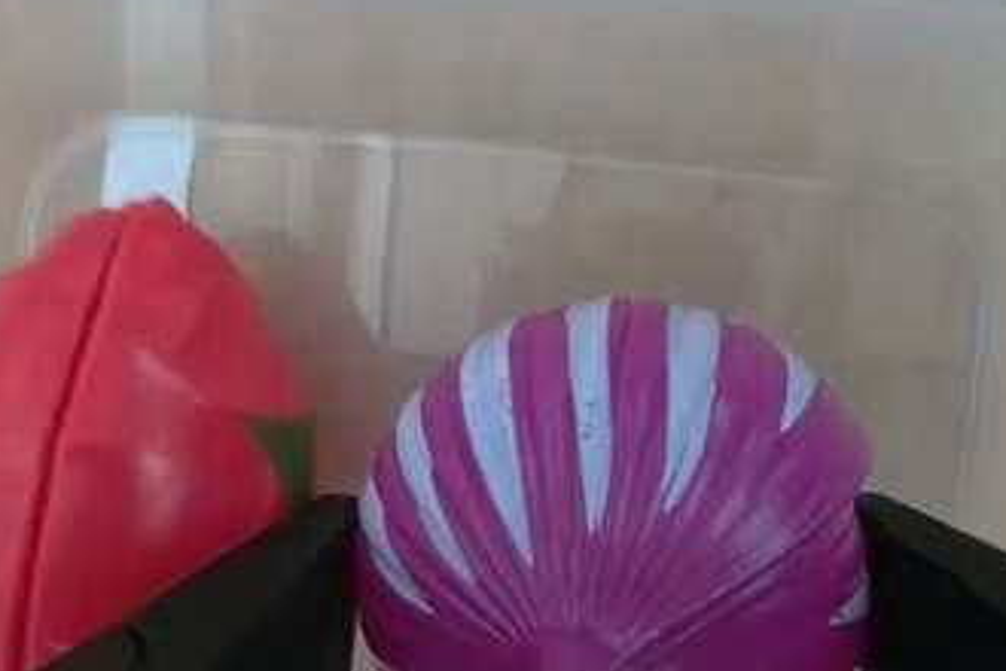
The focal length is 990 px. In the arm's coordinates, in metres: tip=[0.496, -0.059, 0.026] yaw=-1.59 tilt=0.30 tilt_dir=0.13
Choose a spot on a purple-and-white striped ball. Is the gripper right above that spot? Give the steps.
Purple-and-white striped ball: at (611, 550)
Where the gripper would land: (611, 548)
Offset right in the image ~ 0.000 m
Offset up in the image ~ 0.004 m
Image right, in the arm's axes = (cos(yaw), sin(yaw)) = (cos(-1.59), sin(-1.59)) = (-0.019, -1.000)
Image up, in the arm's axes = (-sin(yaw), cos(yaw)) = (1.000, -0.019)
Move = offset right * image right + offset up * image up = 0.000 * (-0.019, -1.000) + 0.004 * (1.000, -0.019) = (0.004, 0.000) m
Target = tip + move = (0.496, -0.059) + (0.004, 0.000) = (0.500, -0.059) m
Distance to move = sqrt(0.004**2 + 0.000**2) = 0.004 m
Lined up (within 0.02 m)? 0.004 < 0.02, so yes
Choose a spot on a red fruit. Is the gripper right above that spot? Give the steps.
Red fruit: at (102, 440)
Where the gripper would land: (611, 548)
Offset right in the image ~ -0.050 m
Offset up in the image ~ 0.013 m
Image right, in the arm's axes = (cos(yaw), sin(yaw)) = (cos(-1.59), sin(-1.59)) = (-0.019, -1.000)
Image up, in the arm's axes = (-sin(yaw), cos(yaw)) = (1.000, -0.019)
Move = offset right * image right + offset up * image up = -0.050 * (-0.019, -1.000) + 0.013 * (1.000, -0.019) = (0.014, 0.050) m
Target = tip + move = (0.496, -0.059) + (0.014, 0.050) = (0.510, -0.009) m
Distance to move = sqrt(0.014**2 + 0.050**2) = 0.052 m
Lined up (within 0.02 m)? 0.052 >= 0.02, so no
